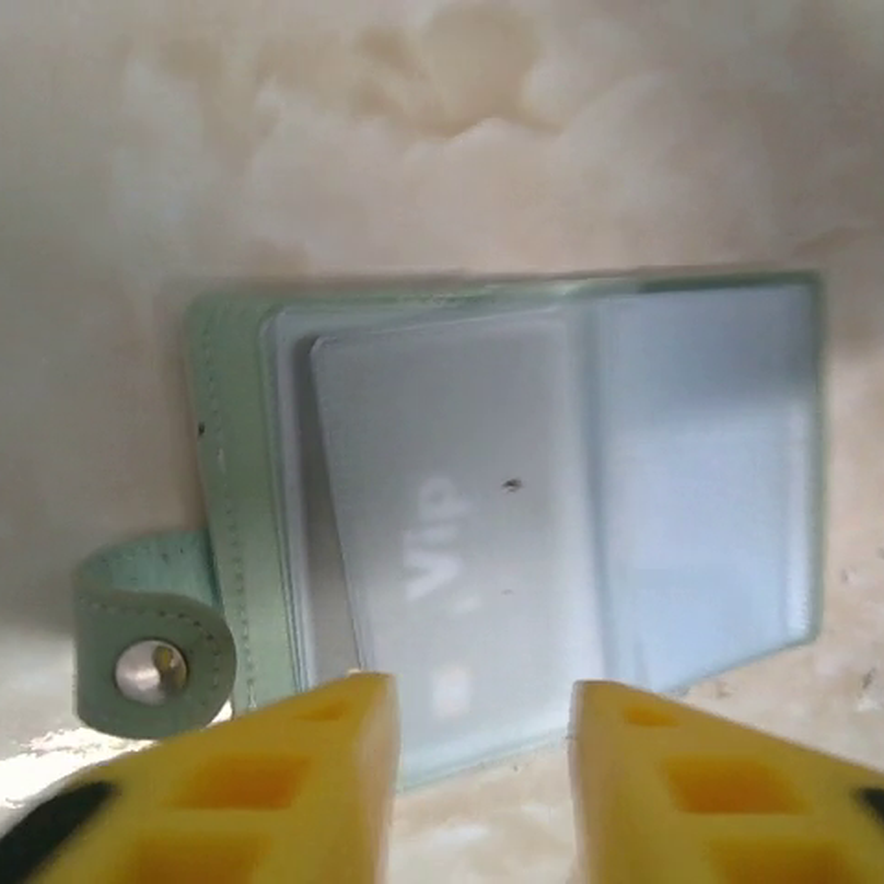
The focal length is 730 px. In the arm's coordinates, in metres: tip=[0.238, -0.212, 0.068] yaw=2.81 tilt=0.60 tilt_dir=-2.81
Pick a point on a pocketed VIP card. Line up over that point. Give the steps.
Pocketed VIP card: at (437, 498)
Where the gripper would land: (355, 600)
Error right in the picture ~ 0.017 m
Error up in the picture ~ 0.019 m
Picture right, in the arm's axes = (cos(yaw), sin(yaw)) = (cos(2.81), sin(2.81)) = (-0.946, 0.326)
Picture up, in the arm's axes = (-sin(yaw), cos(yaw)) = (-0.326, -0.946)
Move = error right * picture right + error up * picture up = 0.017 * (-0.946, 0.326) + 0.019 * (-0.326, -0.946) = (-0.022, -0.012) m
Target = tip + move = (0.238, -0.212) + (-0.022, -0.012) = (0.216, -0.224) m
Length of the move = sqrt((-0.022)**2 + (-0.012)**2) = 0.025 m
Lined up to begin with (within 0.02 m)? 0.025 >= 0.02, so no
